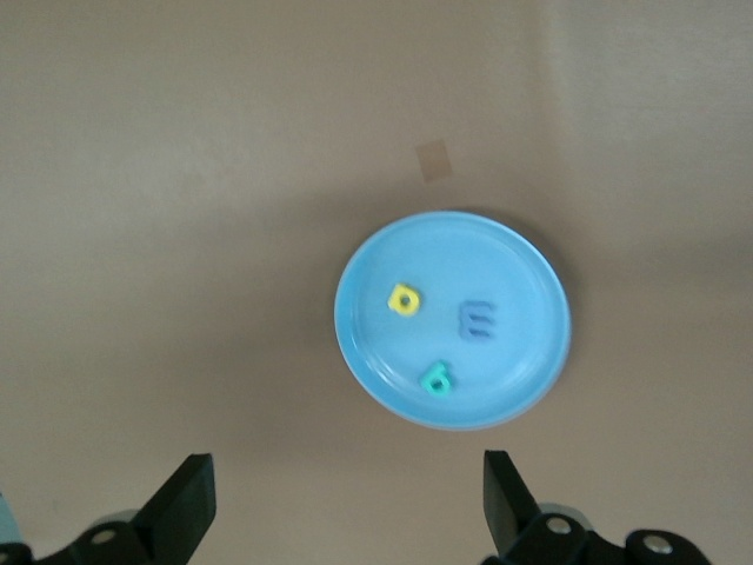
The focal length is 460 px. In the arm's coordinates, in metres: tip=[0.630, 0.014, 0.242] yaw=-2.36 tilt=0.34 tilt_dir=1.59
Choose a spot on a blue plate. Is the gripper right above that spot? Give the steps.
Blue plate: pixel (546, 352)
Going straight down, the gripper lands at: (436, 267)
Error right in the picture ~ 0.096 m
Error up in the picture ~ -0.068 m
Picture right, in the arm's axes = (cos(yaw), sin(yaw)) = (cos(-2.36), sin(-2.36)) = (-0.710, -0.704)
Picture up, in the arm's axes = (-sin(yaw), cos(yaw)) = (0.704, -0.710)
Move = error right * picture right + error up * picture up = 0.096 * (-0.710, -0.704) + (-0.068) * (0.704, -0.710) = (-0.116, -0.019) m
New position = tip + move = (0.630, 0.014) + (-0.116, -0.019) = (0.514, -0.005) m
Length of the move = sqrt((-0.116)**2 + (-0.019)**2) = 0.118 m
Lined up (within 0.02 m)? 0.118 >= 0.02, so no
